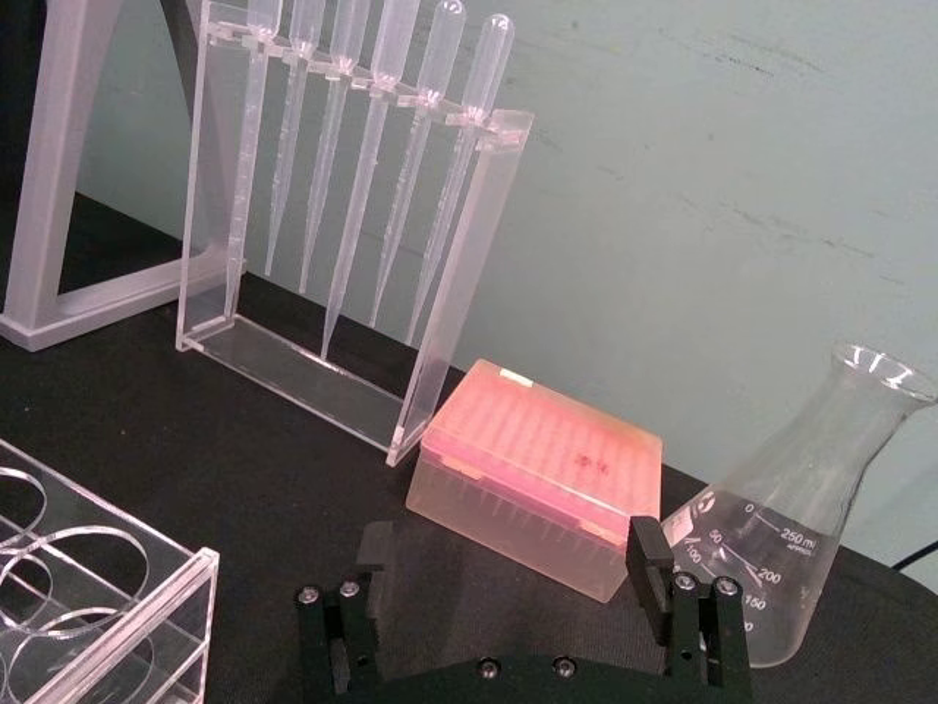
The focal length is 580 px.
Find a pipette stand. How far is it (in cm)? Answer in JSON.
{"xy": [337, 395], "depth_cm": 34.9}
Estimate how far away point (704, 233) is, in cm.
59.7
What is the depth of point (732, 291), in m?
0.61
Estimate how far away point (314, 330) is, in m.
0.41
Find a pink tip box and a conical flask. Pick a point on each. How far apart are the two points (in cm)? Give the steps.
Pink tip box: pixel (543, 477), depth ≈ 26.2 cm
Conical flask: pixel (764, 527), depth ≈ 24.6 cm
Gap in the image plane ≈ 9.5 cm
Depth gap = 26.2 - 24.6 = 1.6 cm
Distance = sqrt(gap in the image plane^2 + depth gap^2) = sqrt(9.5^2 + 1.6^2) = 9.6 cm
